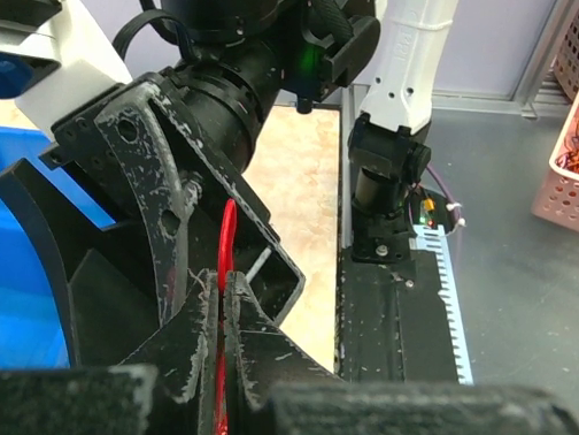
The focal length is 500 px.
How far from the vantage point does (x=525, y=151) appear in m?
0.798

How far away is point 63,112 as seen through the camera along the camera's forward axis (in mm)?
183

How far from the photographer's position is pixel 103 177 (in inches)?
7.64

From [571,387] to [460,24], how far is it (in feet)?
1.804

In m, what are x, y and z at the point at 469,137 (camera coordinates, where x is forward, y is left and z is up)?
(0.814, -0.275, 0.124)

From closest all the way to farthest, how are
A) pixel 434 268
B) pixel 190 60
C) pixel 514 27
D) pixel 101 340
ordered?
pixel 101 340, pixel 190 60, pixel 434 268, pixel 514 27

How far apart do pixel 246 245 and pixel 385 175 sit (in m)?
0.426

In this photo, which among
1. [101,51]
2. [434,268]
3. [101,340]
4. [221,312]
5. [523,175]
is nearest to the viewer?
[221,312]

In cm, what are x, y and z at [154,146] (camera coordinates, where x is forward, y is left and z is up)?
(15.5, 4.3, 2.3)

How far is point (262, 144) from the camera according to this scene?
2.537 feet

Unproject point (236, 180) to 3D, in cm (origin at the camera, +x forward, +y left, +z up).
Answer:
(18.6, 2.1, 1.4)

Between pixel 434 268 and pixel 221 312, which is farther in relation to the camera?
pixel 434 268

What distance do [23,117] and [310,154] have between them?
1.585ft

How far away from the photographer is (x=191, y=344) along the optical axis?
0.087 meters

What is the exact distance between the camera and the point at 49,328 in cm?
51.0

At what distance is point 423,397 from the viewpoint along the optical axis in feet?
0.112

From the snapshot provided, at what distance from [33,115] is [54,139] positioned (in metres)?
0.013

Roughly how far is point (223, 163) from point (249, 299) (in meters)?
0.076

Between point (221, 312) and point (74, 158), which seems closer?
point (221, 312)

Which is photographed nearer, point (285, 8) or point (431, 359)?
point (285, 8)

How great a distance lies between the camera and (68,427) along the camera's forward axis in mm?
30

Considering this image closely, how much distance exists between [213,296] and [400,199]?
0.549 meters

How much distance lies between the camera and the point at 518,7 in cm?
79.3
